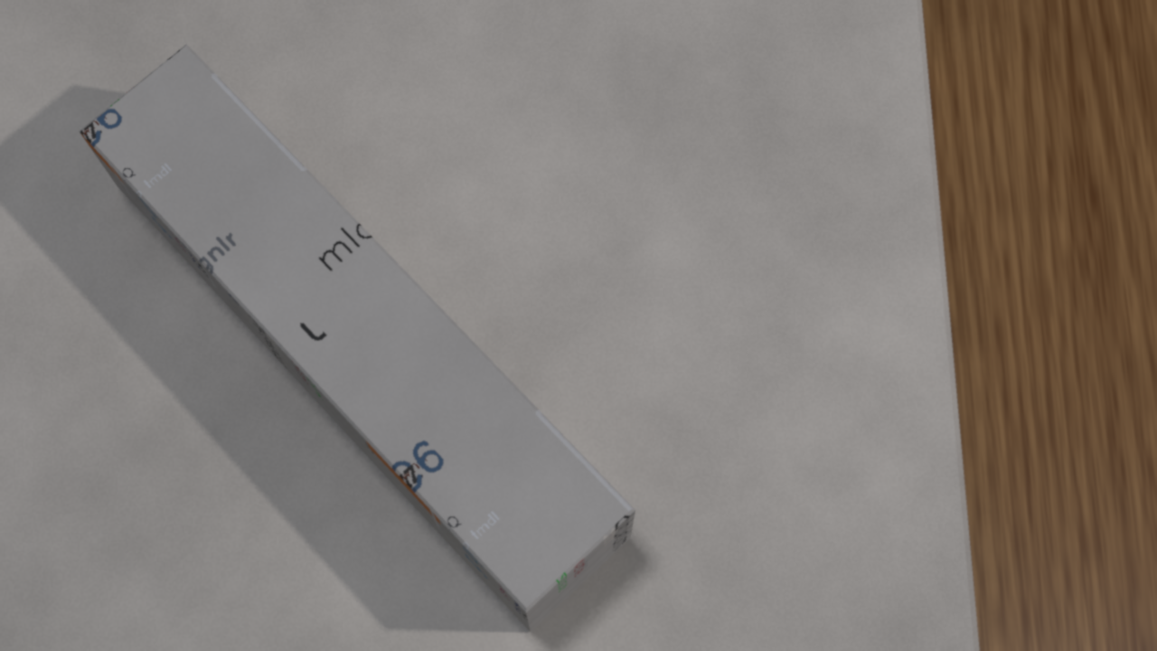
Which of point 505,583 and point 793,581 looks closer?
point 505,583

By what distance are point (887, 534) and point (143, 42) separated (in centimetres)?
27.5

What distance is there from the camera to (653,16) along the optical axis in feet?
1.814

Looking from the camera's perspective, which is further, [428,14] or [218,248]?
[428,14]

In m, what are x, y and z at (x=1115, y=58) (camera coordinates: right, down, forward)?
(0.470, -0.233, 1.530)

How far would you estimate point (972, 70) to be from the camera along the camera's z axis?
152.6cm

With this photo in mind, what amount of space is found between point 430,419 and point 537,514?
0.127 ft

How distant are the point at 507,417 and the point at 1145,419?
108.4 cm

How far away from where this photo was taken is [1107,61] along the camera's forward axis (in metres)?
1.529

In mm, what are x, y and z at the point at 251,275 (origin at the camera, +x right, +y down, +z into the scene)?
(-90, -14, 481)

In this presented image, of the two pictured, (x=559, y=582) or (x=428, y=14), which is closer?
(x=559, y=582)

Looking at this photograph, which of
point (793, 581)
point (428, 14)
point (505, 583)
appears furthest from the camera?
point (428, 14)

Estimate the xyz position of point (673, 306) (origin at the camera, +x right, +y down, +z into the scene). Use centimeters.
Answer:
(2.9, -0.6, 52.6)

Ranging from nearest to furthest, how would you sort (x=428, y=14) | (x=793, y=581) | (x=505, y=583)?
(x=505, y=583) → (x=793, y=581) → (x=428, y=14)

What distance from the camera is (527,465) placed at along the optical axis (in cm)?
46.6

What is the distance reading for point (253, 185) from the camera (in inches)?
19.22

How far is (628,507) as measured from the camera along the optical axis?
1.517ft

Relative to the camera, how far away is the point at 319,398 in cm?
49.5

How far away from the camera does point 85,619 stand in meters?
0.499

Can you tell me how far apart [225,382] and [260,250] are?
0.180 feet

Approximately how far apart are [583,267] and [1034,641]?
0.967m

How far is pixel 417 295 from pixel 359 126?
0.086 metres

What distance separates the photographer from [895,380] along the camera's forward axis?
51.9 centimetres
